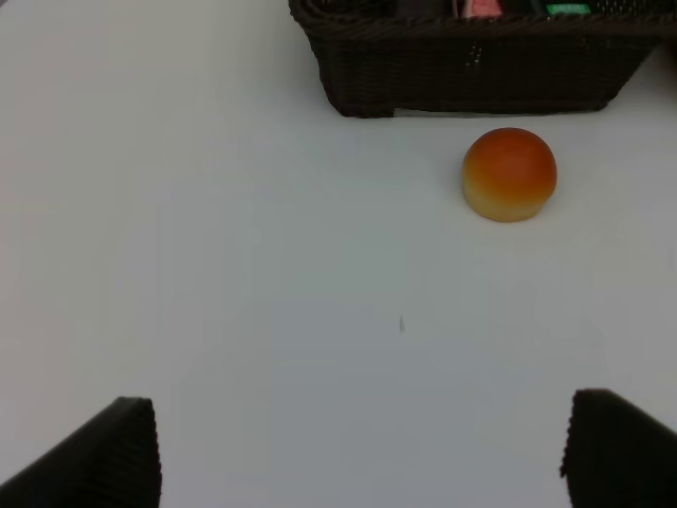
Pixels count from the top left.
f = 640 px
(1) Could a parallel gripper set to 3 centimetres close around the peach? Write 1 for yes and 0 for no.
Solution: 0
